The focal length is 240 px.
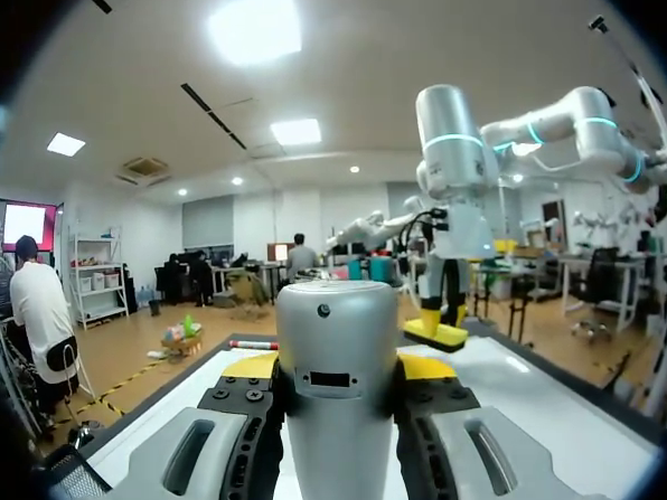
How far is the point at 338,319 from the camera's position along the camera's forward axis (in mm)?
72

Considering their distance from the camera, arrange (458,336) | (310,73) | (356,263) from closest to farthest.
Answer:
(458,336) < (356,263) < (310,73)

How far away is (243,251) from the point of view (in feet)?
16.229

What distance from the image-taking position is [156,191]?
3.937 meters

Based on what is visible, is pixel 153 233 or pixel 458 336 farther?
pixel 153 233

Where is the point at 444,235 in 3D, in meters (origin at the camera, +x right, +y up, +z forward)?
(0.148, 0.020, 0.292)

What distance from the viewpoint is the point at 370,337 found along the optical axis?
74mm

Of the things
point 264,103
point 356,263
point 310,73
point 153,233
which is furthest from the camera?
point 153,233

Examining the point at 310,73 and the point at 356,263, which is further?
the point at 310,73

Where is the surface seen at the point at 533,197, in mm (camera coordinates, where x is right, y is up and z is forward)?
(4317, 1189, 3709)

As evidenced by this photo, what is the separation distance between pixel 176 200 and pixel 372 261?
5438 millimetres

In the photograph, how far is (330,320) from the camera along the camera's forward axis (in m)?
0.072

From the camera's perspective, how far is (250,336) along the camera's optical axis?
0.565 metres

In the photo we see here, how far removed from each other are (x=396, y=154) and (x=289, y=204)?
2434 millimetres

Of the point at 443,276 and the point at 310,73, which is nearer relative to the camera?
the point at 443,276

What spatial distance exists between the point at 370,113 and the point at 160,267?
5.175 metres

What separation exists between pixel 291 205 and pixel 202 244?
231.0 cm

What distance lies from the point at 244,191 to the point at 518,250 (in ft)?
18.621

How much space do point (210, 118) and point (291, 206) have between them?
111.52 inches

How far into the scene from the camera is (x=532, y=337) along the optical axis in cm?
163.5

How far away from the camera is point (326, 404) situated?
69 millimetres

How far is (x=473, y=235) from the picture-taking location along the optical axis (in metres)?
0.273

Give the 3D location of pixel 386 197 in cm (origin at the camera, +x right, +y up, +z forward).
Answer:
(111.7, 111.8, 485.2)
